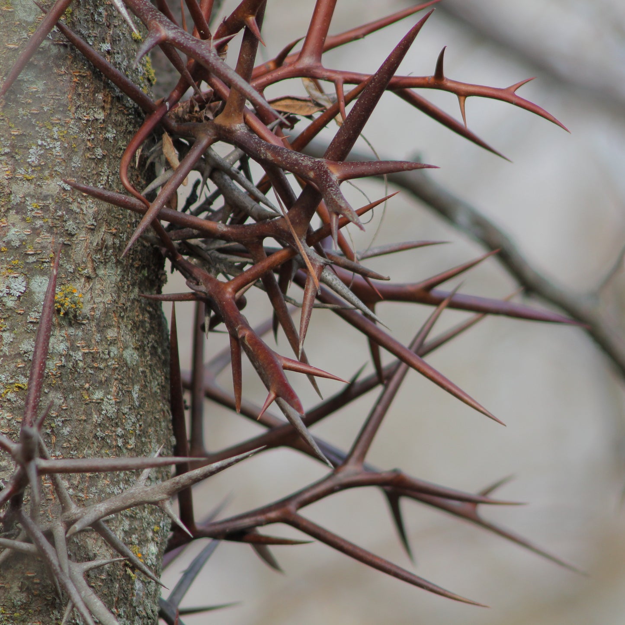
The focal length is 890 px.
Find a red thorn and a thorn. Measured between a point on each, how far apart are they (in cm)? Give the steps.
Red thorn: at (307, 369), depth ≈ 32.6 cm
Thorn: at (236, 371), depth ≈ 33.4 cm
Gap in the image plane ≈ 2.7 cm
Depth gap = 33.4 − 32.6 = 0.8 cm
Straight-line distance = √(gap in the image plane² + depth gap²) = √(2.7² + 0.8²) = 2.8 cm
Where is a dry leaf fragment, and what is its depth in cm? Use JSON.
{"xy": [296, 105], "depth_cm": 40.3}
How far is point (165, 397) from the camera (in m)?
0.389
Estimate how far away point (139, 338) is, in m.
0.372
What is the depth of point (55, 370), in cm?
33.9
